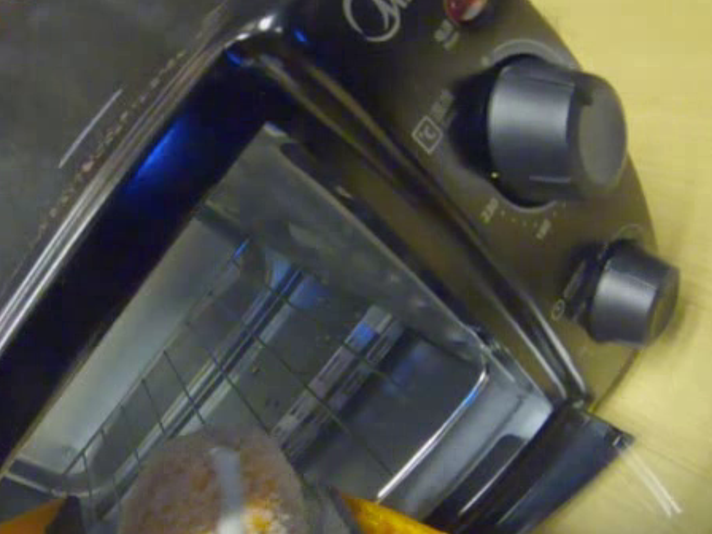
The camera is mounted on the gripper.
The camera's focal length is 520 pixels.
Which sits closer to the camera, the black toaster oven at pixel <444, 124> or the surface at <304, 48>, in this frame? The surface at <304, 48>.
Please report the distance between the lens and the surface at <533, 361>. 155 mm.
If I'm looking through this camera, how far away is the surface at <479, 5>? 99 mm.
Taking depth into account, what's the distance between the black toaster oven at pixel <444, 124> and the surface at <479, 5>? 34 mm.
